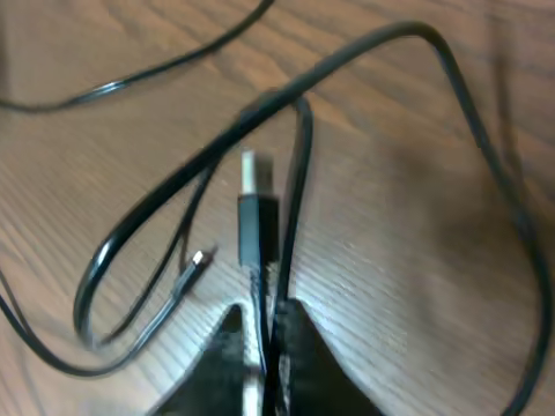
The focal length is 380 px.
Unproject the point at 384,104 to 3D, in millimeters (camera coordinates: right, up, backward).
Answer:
(50, 48, -178)

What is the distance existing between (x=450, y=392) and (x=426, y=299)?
3.7 cm

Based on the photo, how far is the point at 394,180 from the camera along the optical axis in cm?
17.3

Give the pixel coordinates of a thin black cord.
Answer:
[256,232]

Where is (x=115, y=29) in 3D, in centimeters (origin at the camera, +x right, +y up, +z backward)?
(-11.2, 12.3, -25.0)

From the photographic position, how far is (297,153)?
19.1 cm

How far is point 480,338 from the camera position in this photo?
0.505 feet

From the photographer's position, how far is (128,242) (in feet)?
0.745

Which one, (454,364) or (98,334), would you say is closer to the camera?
(454,364)

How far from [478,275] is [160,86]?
20.0 cm

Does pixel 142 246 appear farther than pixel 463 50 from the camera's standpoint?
Yes

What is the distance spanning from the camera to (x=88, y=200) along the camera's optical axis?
0.242 metres

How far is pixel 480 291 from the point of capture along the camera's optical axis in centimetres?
15.6

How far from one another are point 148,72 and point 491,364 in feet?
0.781

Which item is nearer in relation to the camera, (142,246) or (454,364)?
(454,364)

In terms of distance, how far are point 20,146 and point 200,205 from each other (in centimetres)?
17.5

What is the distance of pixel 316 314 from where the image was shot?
0.589 feet

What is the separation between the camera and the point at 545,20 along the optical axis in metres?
0.158
